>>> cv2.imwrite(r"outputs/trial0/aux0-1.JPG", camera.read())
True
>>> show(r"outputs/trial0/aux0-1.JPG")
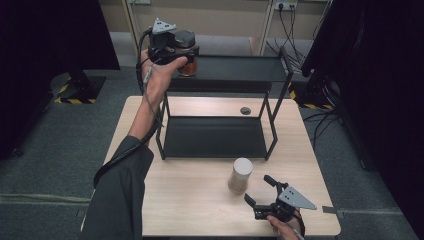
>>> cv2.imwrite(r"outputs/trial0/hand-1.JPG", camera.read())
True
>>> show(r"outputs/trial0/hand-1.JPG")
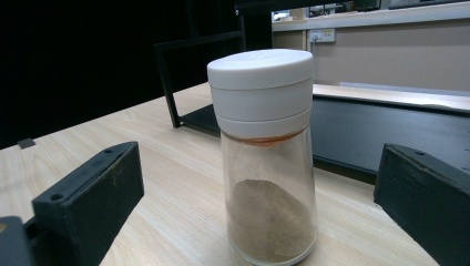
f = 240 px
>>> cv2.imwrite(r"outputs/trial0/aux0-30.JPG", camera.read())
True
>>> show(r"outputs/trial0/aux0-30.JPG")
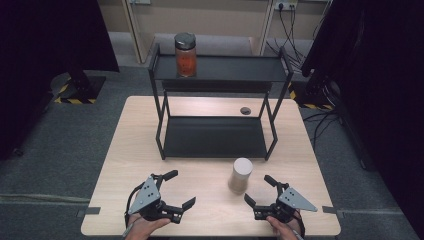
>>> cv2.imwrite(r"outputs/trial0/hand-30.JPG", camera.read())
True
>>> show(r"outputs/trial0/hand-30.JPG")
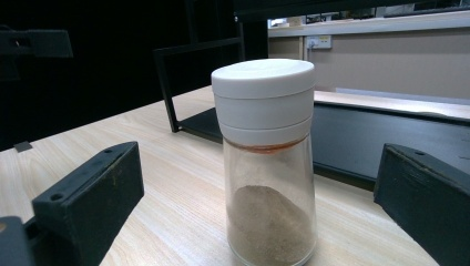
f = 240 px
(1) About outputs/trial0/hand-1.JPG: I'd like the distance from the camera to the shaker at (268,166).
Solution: Approx. 5.4 in.
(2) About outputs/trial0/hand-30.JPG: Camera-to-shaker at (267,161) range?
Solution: Approx. 5.4 in.
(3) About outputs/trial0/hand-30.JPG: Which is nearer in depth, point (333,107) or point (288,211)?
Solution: Point (288,211).
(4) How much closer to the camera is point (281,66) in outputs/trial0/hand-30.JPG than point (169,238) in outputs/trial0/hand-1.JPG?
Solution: 3.2 in.
